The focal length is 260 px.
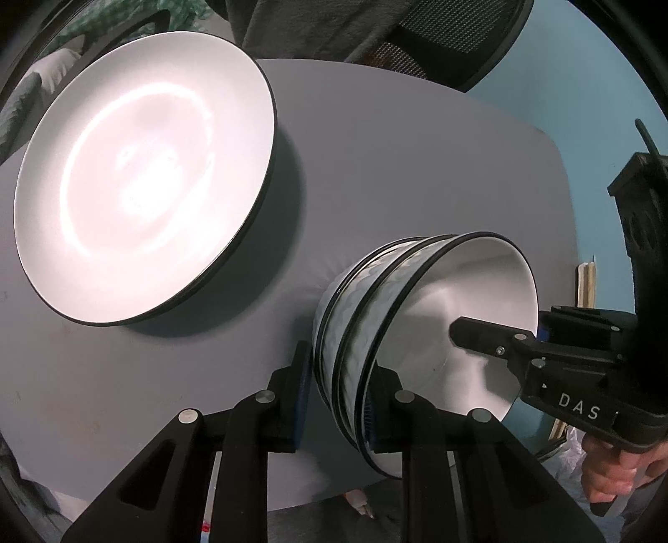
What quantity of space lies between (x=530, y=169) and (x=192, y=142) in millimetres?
366

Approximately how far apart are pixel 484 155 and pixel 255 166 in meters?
0.229

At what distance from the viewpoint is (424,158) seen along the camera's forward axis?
0.596 feet

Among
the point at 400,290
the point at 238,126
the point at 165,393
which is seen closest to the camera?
the point at 400,290

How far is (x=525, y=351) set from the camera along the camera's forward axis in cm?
8.4

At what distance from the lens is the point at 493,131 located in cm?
20.9

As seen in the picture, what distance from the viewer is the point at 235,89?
10.1 centimetres

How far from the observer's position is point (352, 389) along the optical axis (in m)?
0.080

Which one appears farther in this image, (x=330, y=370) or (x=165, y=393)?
(x=165, y=393)

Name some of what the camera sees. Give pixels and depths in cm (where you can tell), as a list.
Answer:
- grey round table (417, 166): 18.0 cm
- dark mesh office chair (451, 37)

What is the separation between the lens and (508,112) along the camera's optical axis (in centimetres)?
22.0

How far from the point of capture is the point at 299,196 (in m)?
0.153

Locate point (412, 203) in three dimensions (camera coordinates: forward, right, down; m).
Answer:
(0.180, 0.061, -0.059)

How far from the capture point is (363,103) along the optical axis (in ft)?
0.530

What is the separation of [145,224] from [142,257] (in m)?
0.020

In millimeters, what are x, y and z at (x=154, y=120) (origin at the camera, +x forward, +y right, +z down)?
(108, -113, -101)

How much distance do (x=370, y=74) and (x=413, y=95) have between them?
1.71 inches

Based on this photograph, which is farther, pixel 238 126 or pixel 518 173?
pixel 518 173
